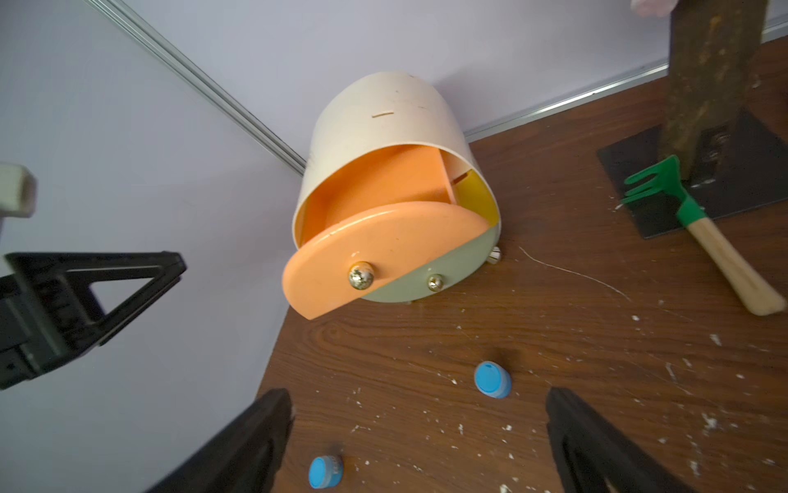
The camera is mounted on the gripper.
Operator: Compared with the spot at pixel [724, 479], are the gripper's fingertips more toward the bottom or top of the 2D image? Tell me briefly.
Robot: The gripper's fingertips are closer to the top edge than the spot at pixel [724, 479].
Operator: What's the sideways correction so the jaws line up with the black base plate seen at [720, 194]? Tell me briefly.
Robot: Approximately 13.2 inches to the right.
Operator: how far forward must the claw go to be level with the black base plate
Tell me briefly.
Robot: 8.9 inches from the fingertips.
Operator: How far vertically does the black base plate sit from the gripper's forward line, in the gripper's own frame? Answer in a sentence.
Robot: The black base plate is 0.2 inches up.
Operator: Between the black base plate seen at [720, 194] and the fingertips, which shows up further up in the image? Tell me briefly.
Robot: The black base plate seen at [720, 194] is further up in the image.
